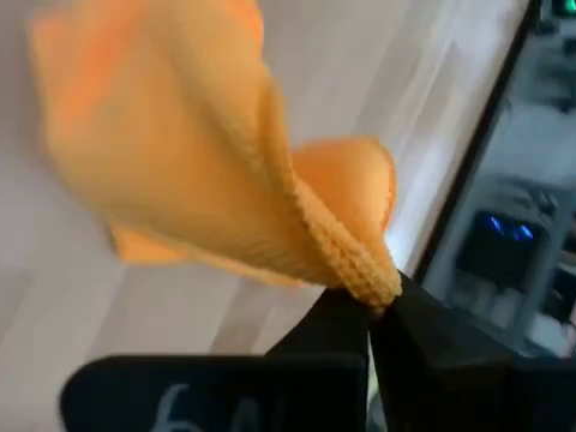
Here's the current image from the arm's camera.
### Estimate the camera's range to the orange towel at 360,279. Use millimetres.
83 mm or so.

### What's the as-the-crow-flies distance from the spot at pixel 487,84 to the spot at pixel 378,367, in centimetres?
Close to 59.7 cm.

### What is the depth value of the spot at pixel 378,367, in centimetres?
I'd say 7.9 cm.

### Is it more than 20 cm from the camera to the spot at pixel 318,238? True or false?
False

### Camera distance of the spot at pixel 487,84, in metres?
About 0.555 m from the camera.

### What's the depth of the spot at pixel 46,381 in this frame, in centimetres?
24.5 cm from the camera.

